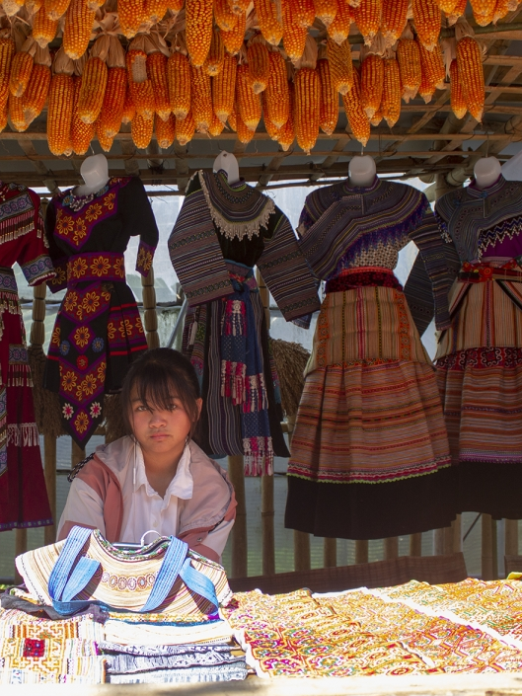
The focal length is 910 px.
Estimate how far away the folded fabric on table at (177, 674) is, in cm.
173.4
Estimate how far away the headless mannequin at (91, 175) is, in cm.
397.5
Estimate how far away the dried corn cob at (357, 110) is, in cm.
299.4
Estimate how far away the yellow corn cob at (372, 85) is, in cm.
296.7
